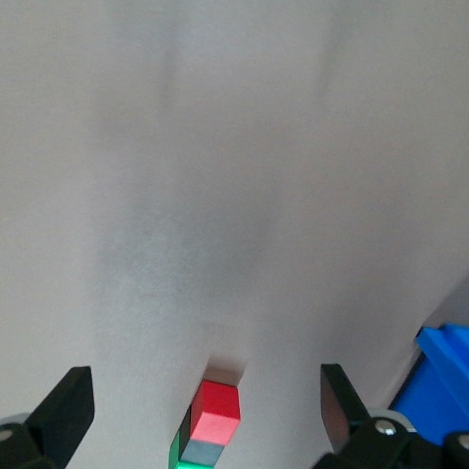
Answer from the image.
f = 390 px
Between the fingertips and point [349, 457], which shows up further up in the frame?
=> The fingertips are further up in the frame.
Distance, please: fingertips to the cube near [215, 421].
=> Looks like 18.8 cm.
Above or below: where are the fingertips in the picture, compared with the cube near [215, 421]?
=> In the picture, the fingertips are above the cube near [215, 421].
